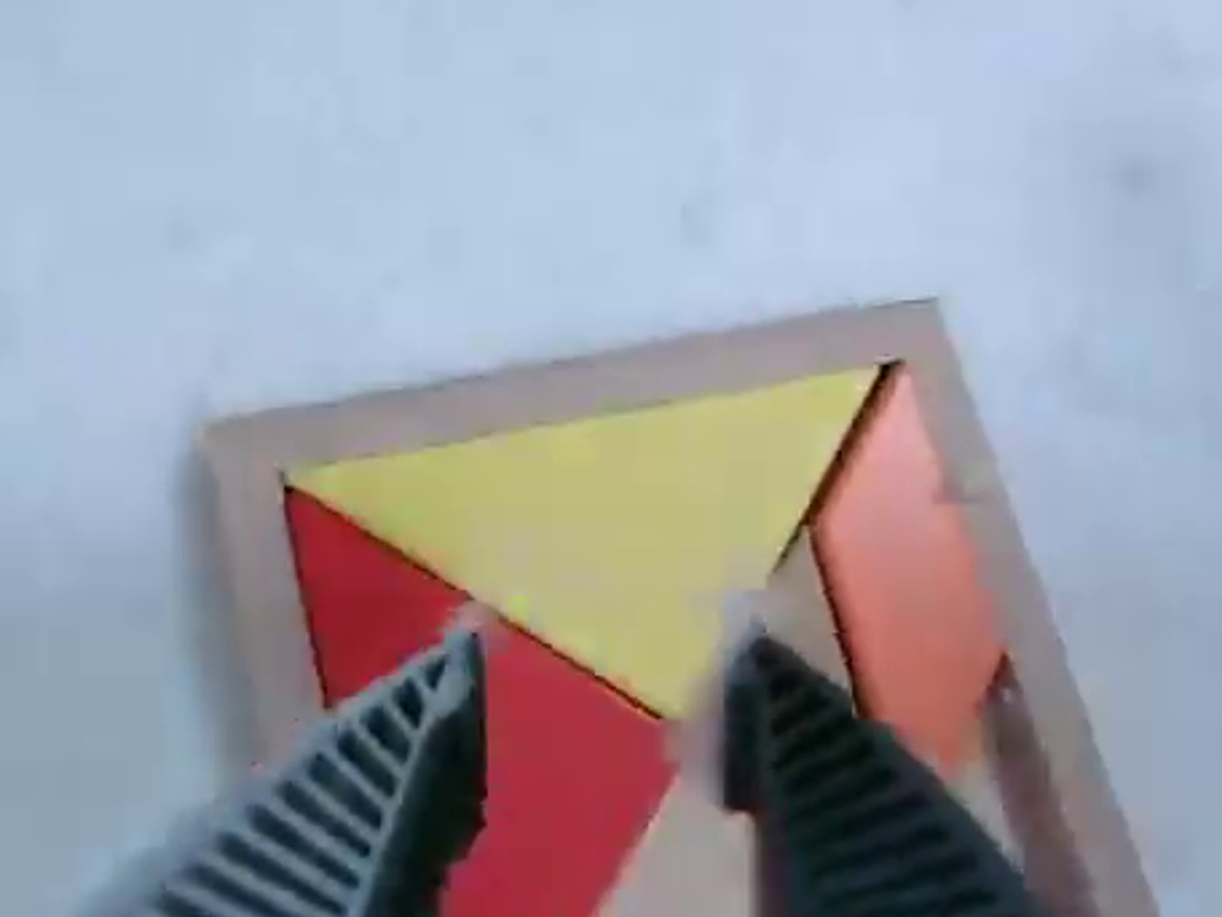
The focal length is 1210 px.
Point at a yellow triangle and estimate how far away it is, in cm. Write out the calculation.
Position in the image: (606, 502)
Opposite edges: (581, 417), (632, 694)
Span in pixels = sqrt((632 - 581)^2 + (694 - 417)^2) = 282 px
Physical span: about 4.1 cm
Depth = focal length * physical span / span in pixels = 1210 * 4.1 / 282 = 17.6 cm
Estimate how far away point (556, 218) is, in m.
0.202
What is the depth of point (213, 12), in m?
0.202
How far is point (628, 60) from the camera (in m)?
0.212
